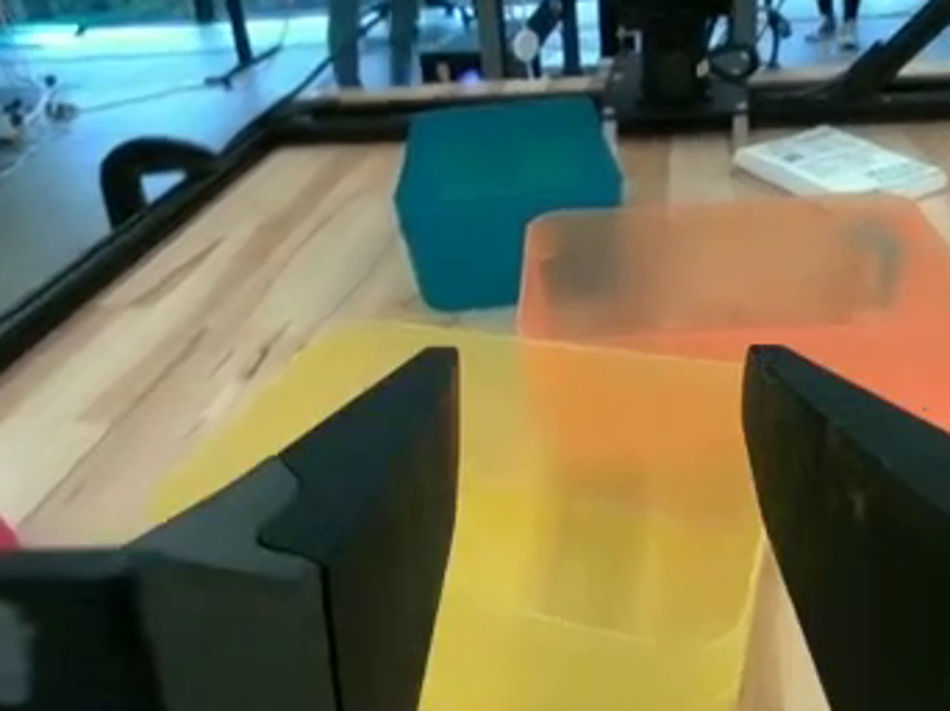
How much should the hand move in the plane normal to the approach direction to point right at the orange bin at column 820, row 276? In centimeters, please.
13.2 centimeters right, 11.6 centimeters down
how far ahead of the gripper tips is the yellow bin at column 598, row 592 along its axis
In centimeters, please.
15.5 centimeters
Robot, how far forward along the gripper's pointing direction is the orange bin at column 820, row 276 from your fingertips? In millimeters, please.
312 millimeters
